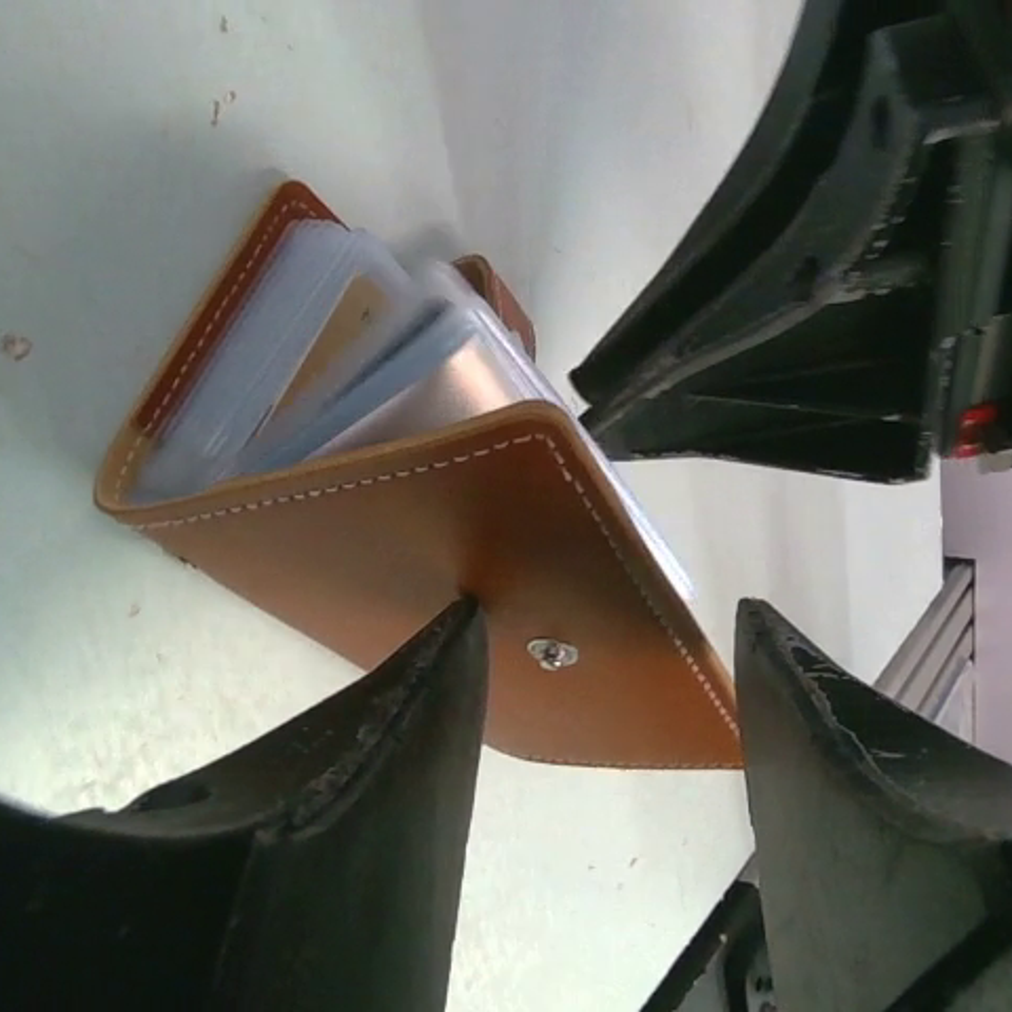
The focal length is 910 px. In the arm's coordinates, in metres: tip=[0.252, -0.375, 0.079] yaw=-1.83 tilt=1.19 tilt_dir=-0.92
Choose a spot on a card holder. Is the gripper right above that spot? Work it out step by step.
Card holder: pixel (466, 507)
Spot straight below the gripper: (608, 617)
Gap right in the image ≈ -0.028 m
Gap up in the image ≈ 0.019 m
Image right, in the arm's axes = (cos(yaw), sin(yaw)) = (cos(-1.83), sin(-1.83)) = (-0.256, -0.967)
Image up, in the arm's axes = (-sin(yaw), cos(yaw)) = (0.967, -0.256)
Move = gap right * image right + gap up * image up = -0.028 * (-0.256, -0.967) + 0.019 * (0.967, -0.256) = (0.026, 0.022) m
Goal = tip + move = (0.252, -0.375) + (0.026, 0.022) = (0.278, -0.353) m
Length of the move = sqrt(0.026^2 + 0.022^2) = 0.034 m
Lined up (within 0.02 m)? 0.034 >= 0.02, so no
